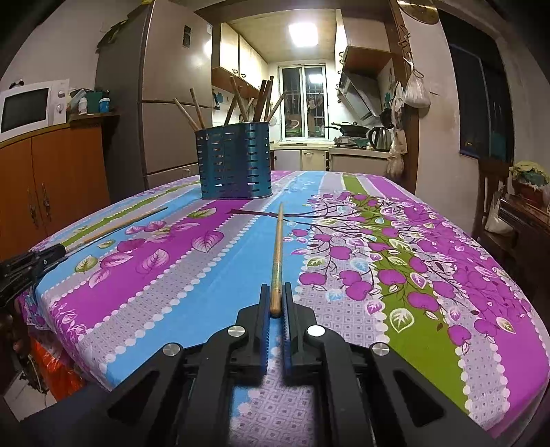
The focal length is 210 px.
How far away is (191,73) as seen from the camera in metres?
0.871

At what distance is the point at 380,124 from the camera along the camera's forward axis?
1.791 meters

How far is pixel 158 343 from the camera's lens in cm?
9.5

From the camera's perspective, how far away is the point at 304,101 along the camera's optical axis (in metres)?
2.995

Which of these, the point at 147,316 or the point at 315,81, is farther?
the point at 315,81

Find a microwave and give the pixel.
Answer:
(31, 107)

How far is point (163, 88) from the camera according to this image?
73.5 cm

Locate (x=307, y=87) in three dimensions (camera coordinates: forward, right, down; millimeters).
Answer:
(2874, 559, -2431)

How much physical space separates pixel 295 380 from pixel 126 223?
13.96 inches

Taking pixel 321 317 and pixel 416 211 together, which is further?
pixel 416 211

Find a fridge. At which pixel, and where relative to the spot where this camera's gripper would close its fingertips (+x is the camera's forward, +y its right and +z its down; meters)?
[165,103], offset (0.654, -0.526, -0.668)

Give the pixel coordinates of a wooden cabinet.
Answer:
(51, 172)

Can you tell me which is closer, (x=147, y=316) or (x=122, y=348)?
(x=122, y=348)

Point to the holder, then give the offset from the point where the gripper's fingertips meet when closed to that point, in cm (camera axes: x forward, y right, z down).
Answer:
[234, 162], offset (23.2, -7.1, -16.6)

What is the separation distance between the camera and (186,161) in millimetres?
1023

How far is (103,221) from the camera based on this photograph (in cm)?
32.8

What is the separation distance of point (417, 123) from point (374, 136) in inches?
19.62

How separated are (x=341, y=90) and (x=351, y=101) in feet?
0.851

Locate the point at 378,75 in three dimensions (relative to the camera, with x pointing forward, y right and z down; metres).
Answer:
(1.509, 1.073, -1.626)

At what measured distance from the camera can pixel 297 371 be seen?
66mm

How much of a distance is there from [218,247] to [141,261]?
0.083m
